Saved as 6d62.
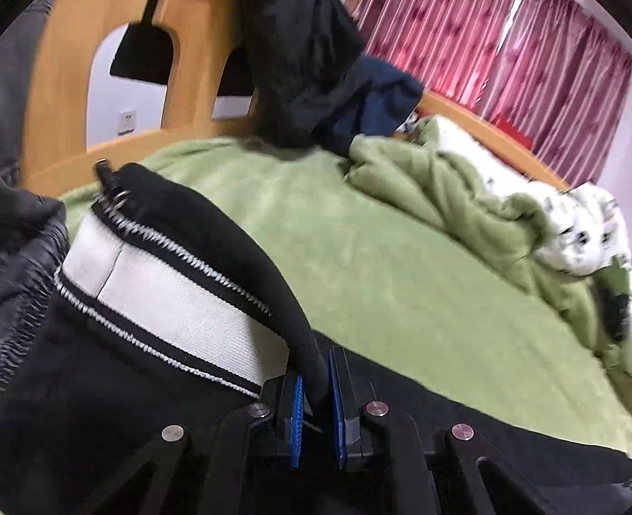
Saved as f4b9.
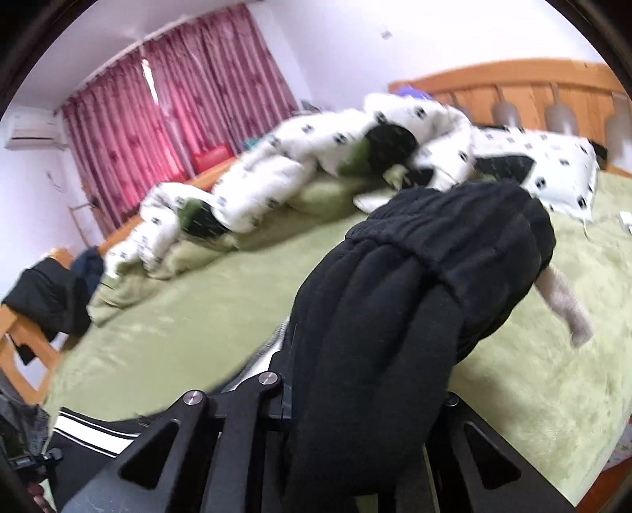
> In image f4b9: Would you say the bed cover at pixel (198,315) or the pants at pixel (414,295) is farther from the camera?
bed cover
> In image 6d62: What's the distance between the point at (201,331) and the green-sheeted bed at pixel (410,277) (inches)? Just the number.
10.7
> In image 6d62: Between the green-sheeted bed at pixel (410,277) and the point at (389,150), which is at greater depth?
point at (389,150)
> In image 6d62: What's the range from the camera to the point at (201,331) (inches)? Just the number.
5.2
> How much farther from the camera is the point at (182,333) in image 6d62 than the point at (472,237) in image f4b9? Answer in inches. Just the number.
2.1
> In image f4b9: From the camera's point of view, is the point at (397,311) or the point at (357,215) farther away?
point at (357,215)
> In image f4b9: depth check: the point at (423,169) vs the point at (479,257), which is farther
point at (423,169)
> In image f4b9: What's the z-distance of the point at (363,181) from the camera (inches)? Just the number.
22.9
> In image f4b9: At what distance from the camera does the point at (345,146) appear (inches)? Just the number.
20.0
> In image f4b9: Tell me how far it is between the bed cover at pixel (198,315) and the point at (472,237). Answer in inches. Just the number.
20.1
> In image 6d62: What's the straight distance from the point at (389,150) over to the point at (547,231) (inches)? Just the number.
14.1
